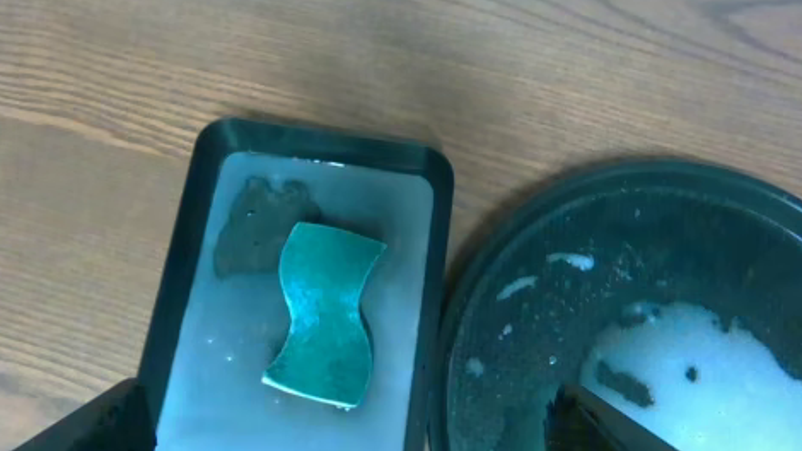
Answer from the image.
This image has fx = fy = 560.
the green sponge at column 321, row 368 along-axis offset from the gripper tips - 210 millimetres
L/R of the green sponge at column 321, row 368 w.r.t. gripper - left
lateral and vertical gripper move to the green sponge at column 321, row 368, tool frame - 18 millimetres to the left; 178 millimetres down
